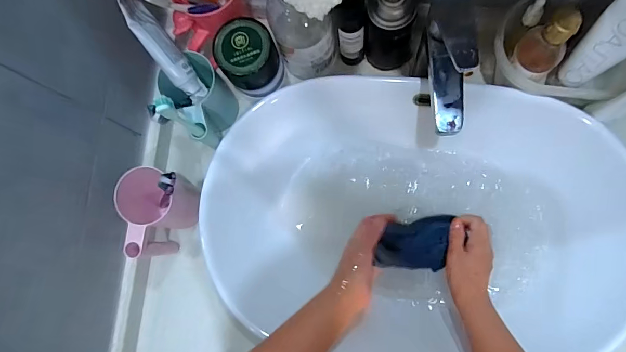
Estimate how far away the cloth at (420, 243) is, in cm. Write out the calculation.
Edges: (376, 246), (448, 246)
Real span ≈ 10.4 cm
Span in the image = 448 - 376 = 72 px
Focal length ≈ 350 px
Distance from the camera = focal length * real span / span in the image = 350 * 10.4 / 72 = 50.6 cm
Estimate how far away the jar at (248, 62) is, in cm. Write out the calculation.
Edges: (250, 17), (250, 97)
Real span ≈ 10.5 cm
Span in the image = 97 - 17 = 80 px
Distance from the camera = focal length * real span / span in the image = 350 * 10.5 / 80 = 45.9 cm
